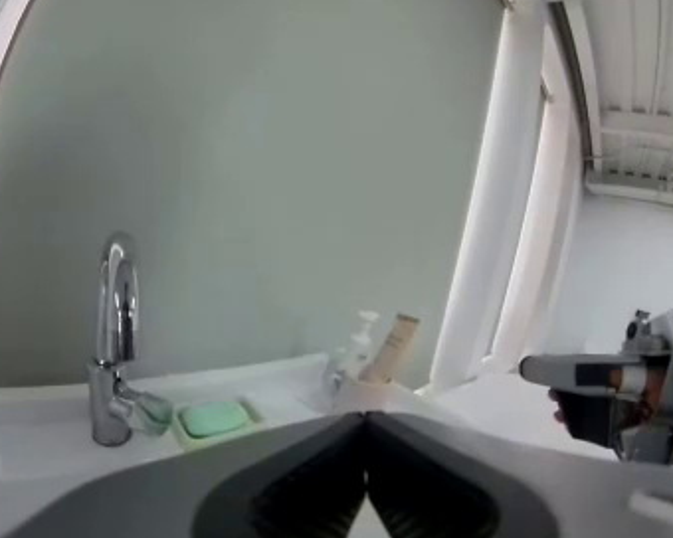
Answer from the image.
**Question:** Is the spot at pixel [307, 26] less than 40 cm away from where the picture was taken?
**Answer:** no

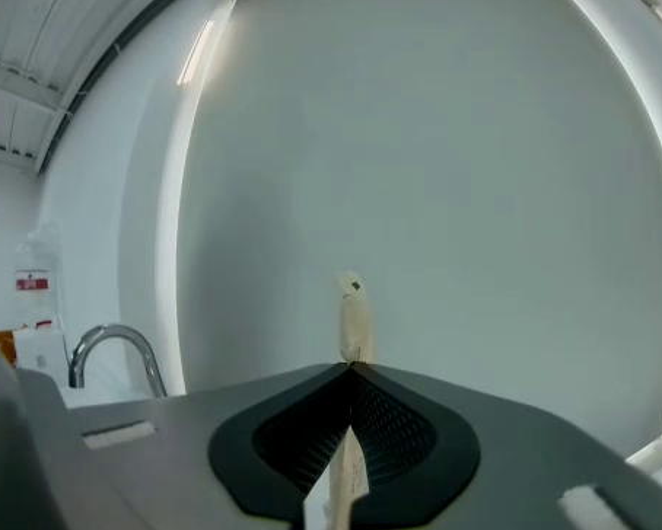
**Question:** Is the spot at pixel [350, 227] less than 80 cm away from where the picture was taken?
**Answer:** yes

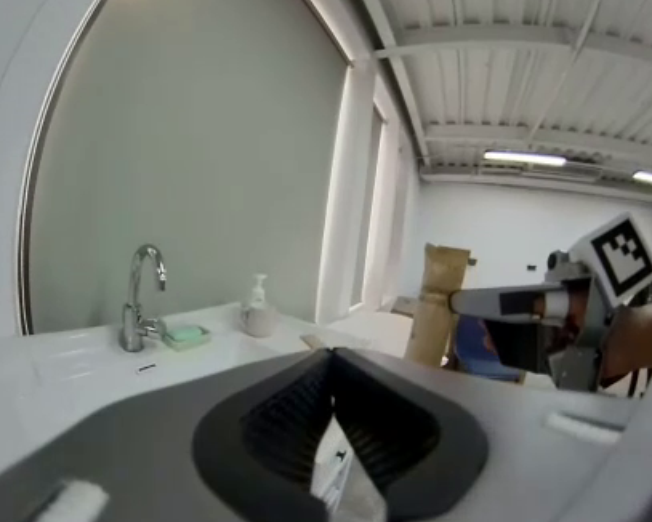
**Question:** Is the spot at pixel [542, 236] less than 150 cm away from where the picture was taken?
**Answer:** no

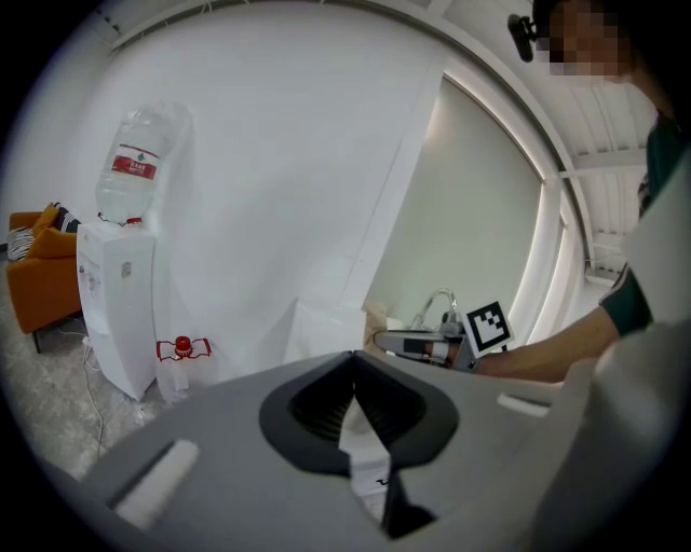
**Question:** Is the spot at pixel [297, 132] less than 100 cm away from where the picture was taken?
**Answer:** yes

